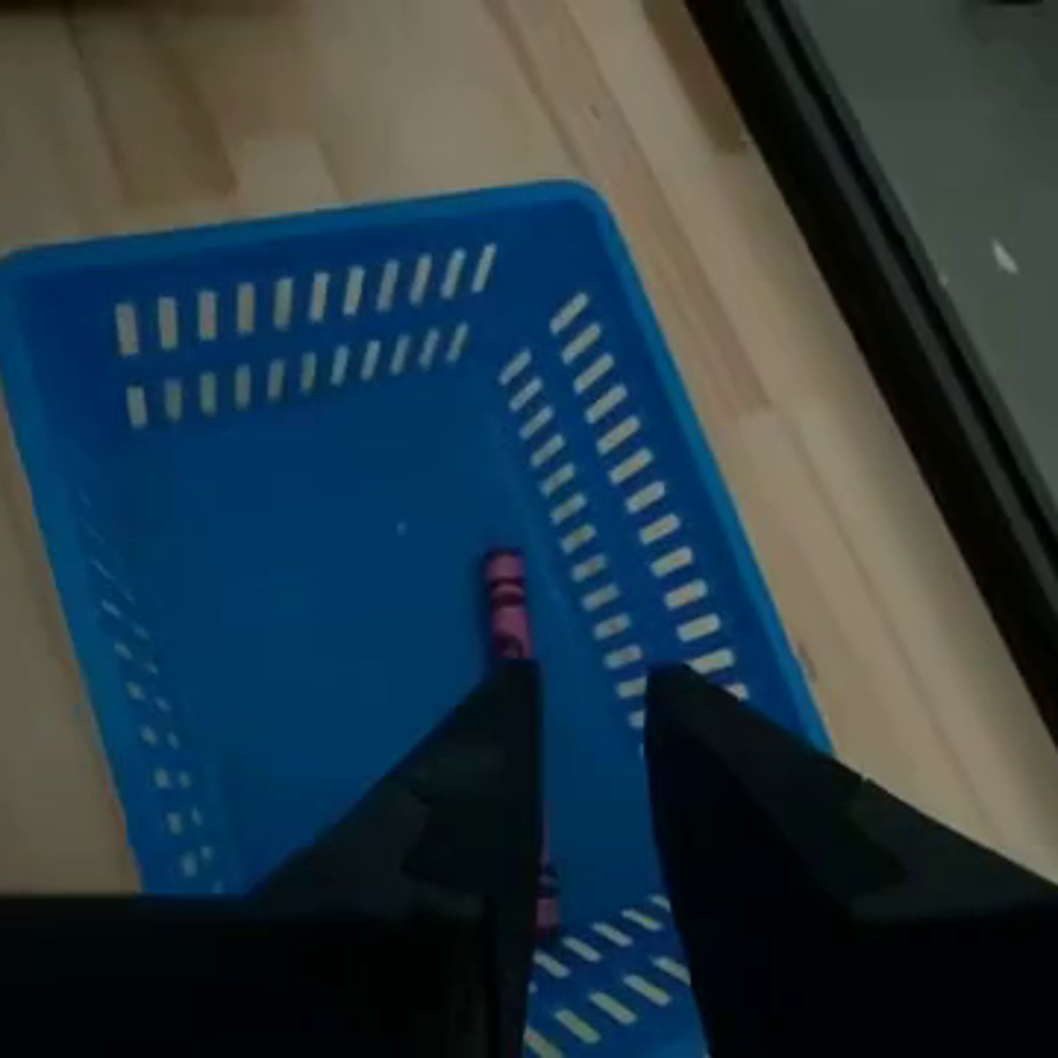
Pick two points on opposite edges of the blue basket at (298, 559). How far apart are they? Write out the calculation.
True size ≈ 11.1 cm
Opposite edges: (101, 727), (748, 543)
Size in the image = √((748 − 101)² + (727 − 543)²) = 673 px
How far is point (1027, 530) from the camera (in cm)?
25.6
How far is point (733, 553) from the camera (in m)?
0.174
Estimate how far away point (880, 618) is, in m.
0.255
